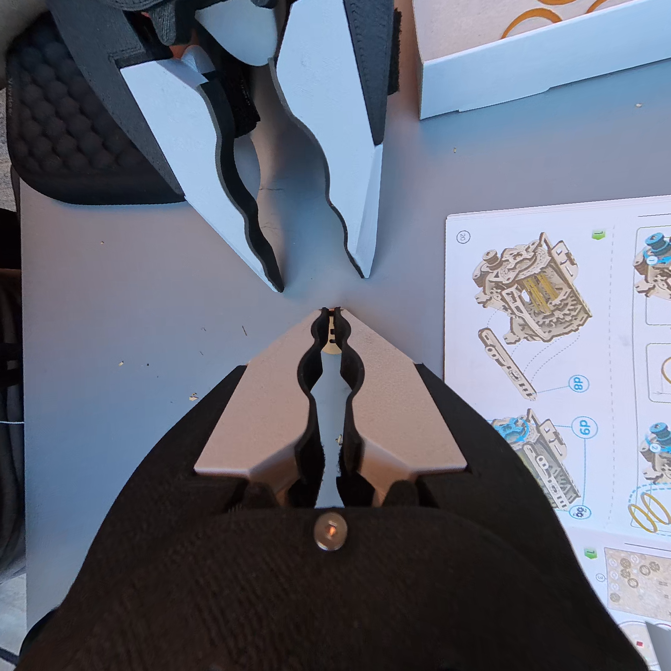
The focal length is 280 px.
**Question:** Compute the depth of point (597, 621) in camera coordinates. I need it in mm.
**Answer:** About 43 mm

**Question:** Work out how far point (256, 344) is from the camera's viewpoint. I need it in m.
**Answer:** About 0.178 m

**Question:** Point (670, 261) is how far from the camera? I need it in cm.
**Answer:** About 12.3 cm

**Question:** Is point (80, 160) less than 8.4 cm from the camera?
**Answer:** Nope

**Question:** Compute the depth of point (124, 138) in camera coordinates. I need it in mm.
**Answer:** About 172 mm

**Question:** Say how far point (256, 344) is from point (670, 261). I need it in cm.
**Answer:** About 20.8 cm

